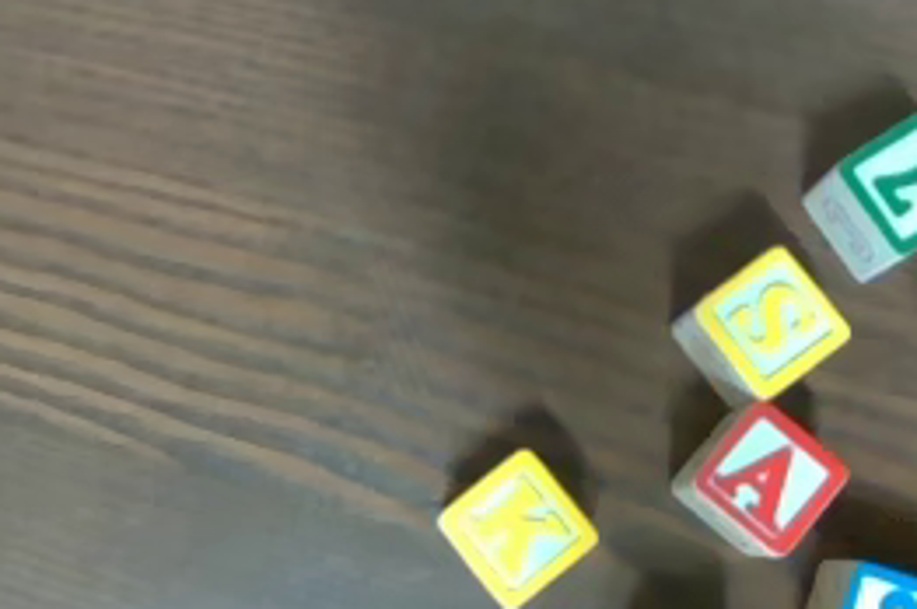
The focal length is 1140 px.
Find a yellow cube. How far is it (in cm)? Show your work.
Location: (519, 530)
Edges: (478, 480), (555, 576)
Apparent size = sqrt((555 - 478)**2 + (576 - 480)**2) = 123 px
Actual size ~ 3.0 cm
Depth = focal length * actual size / apparent size = 1140 * 3.0 / 123 = 27.8 cm
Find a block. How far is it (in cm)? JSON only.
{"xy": [901, 194], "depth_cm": 29.4}
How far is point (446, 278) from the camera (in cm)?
32.7
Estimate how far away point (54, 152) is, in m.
0.339
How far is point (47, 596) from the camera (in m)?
0.319
